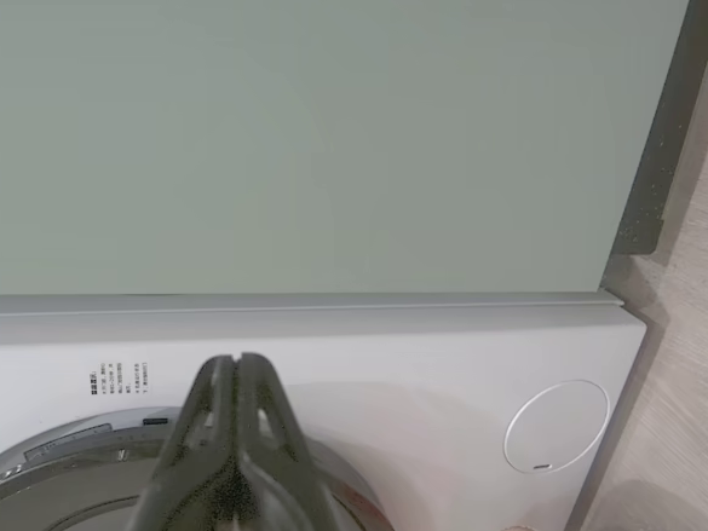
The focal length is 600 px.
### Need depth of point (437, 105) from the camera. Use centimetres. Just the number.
49.3

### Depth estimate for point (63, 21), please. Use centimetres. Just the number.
38.5

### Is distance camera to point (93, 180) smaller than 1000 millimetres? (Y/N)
Y

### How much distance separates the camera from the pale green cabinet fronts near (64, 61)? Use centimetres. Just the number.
39.3

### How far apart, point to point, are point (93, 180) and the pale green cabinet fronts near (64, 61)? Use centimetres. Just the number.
8.4

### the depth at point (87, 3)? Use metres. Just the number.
0.388

